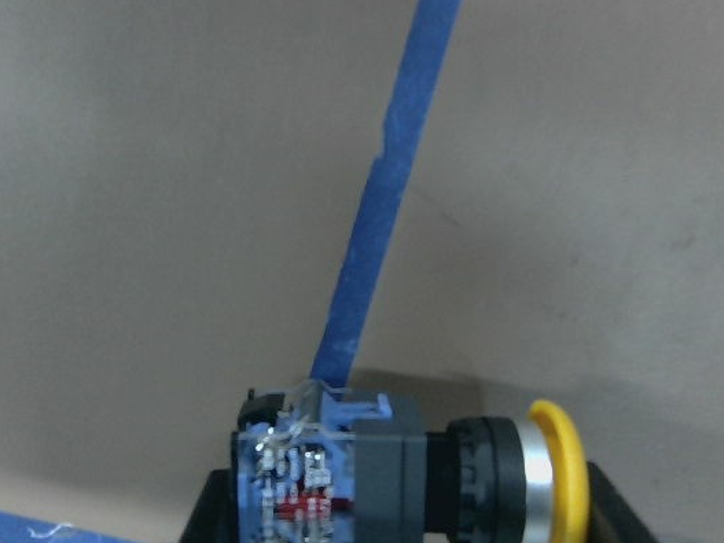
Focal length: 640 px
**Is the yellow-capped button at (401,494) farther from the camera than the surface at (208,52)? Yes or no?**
no

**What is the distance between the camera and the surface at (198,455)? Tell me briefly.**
Looks like 170 mm.

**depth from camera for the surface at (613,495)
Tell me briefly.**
Depth: 134 mm.

